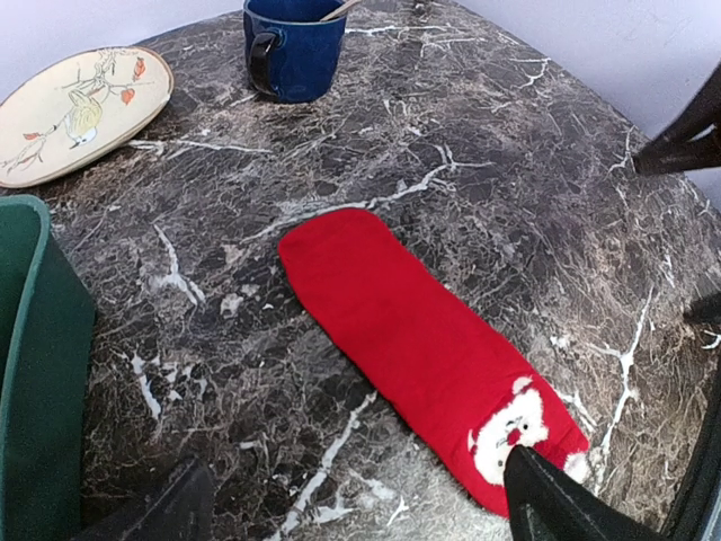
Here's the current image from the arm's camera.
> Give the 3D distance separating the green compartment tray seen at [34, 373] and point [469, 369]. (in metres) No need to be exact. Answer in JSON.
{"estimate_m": 0.22}
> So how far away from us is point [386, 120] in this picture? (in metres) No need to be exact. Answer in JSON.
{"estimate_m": 0.33}
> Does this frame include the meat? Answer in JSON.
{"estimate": false}
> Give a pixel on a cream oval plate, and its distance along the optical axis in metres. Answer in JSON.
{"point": [79, 107], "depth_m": 0.28}
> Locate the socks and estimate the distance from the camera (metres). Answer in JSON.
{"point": [417, 327], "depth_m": 0.22}
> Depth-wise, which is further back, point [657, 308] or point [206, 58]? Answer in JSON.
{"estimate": "point [206, 58]"}
